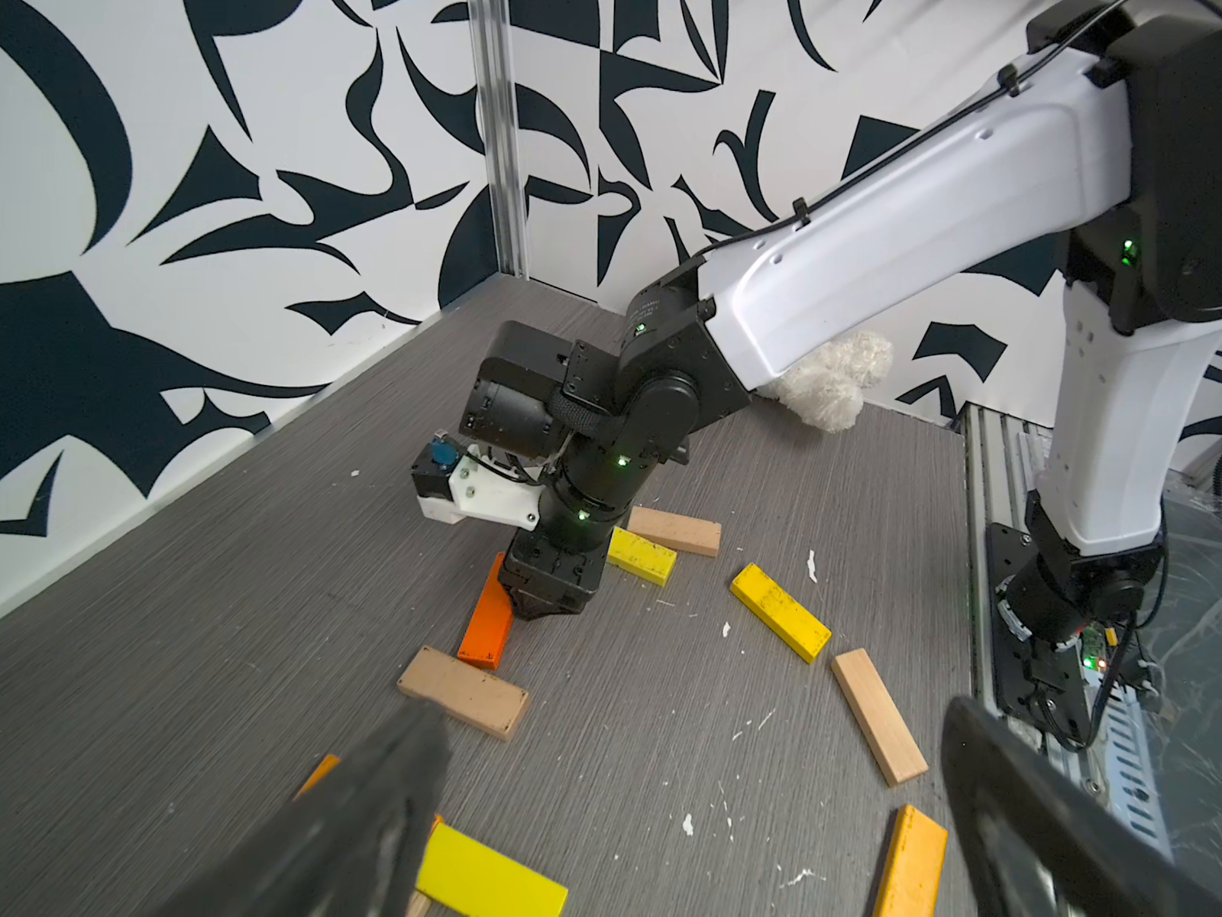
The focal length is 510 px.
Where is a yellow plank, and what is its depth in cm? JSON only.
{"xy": [919, 842], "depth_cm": 34.5}
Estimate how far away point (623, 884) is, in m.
0.319
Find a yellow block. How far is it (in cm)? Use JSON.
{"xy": [771, 603], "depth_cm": 45.6}
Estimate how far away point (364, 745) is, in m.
0.078
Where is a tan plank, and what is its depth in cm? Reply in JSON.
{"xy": [893, 746], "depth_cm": 38.5}
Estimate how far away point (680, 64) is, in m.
0.628
